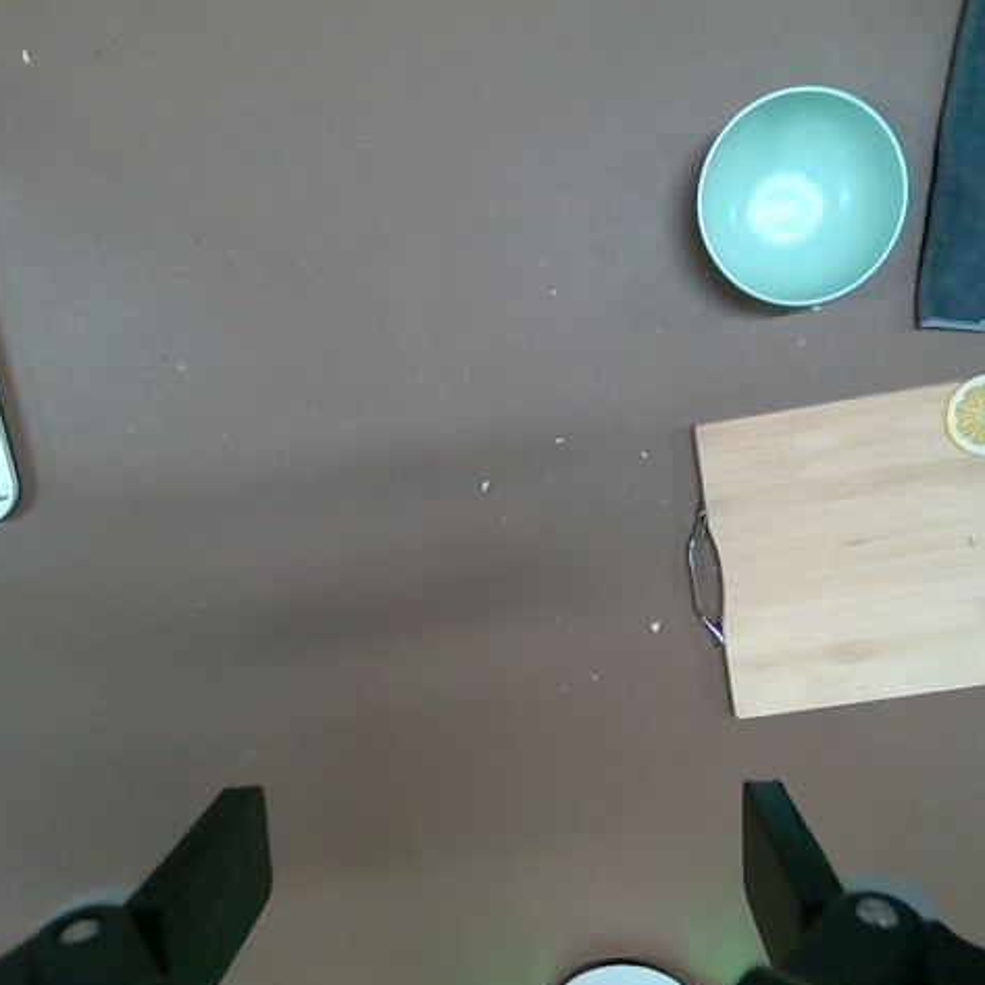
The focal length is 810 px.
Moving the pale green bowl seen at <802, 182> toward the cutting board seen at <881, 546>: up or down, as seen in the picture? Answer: down
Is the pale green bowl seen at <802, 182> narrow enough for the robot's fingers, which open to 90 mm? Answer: no
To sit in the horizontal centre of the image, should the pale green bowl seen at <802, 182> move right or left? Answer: left
